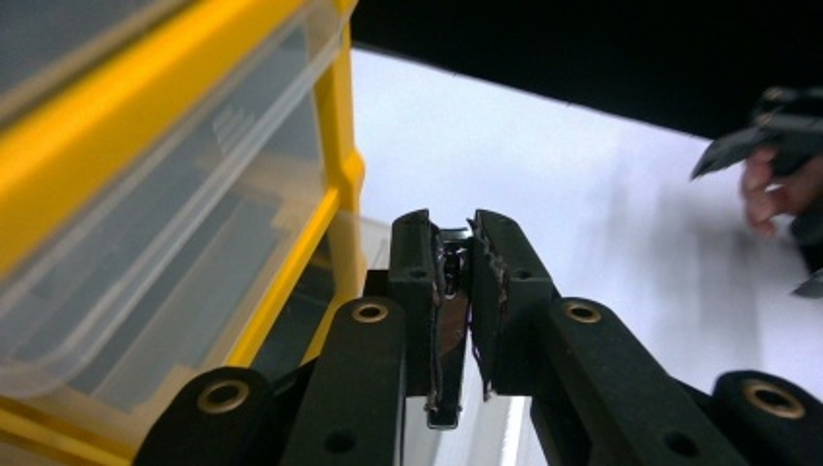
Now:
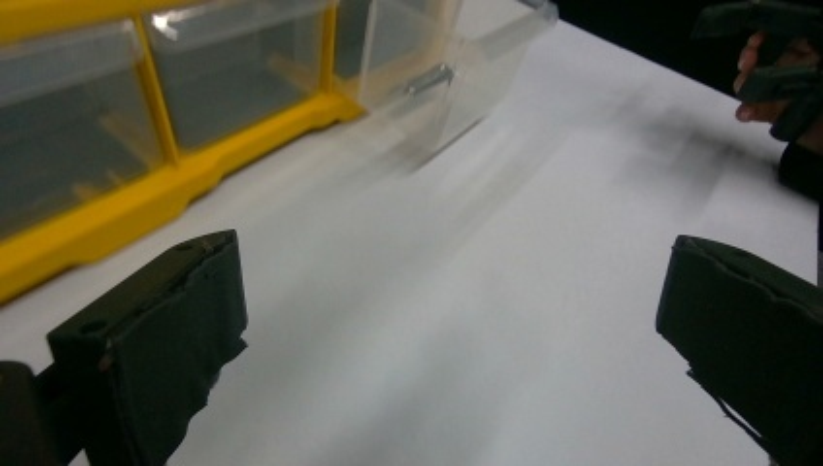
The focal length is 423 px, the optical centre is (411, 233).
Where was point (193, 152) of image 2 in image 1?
out of view
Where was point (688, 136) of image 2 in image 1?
[696, 242]
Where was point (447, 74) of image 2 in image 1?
out of view
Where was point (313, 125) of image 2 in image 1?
out of view
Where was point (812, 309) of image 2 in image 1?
on the gripper
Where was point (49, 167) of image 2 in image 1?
out of view
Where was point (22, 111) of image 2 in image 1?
out of view
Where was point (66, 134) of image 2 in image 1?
out of view
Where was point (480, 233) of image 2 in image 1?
out of view
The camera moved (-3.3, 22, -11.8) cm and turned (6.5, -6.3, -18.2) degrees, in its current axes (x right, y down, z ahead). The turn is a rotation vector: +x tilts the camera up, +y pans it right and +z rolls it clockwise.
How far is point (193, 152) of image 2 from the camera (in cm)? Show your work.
Match in image 1: out of view, so can't triangulate
Estimated depth ≈ 24.0 cm
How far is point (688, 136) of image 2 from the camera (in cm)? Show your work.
Match in image 1: (696, 242)
Lens distortion: small
Corrected for the turn = (696, 242) rotated by (-6.5, 6.3, 18.2) degrees = (749, 399)
Shift in y = 399 − 136 = 263 px
Pixels from centre = 399 − 233 = 166 px
Depth = (focal length × move down − pixels from centre × move ahead) ÷ shift = (423 × 22 − 166 × (-11.8)) ÷ 263 = (9306 − (-1958.8)) ÷ 263 = 11264.8 ÷ 263 = 42.8 cm
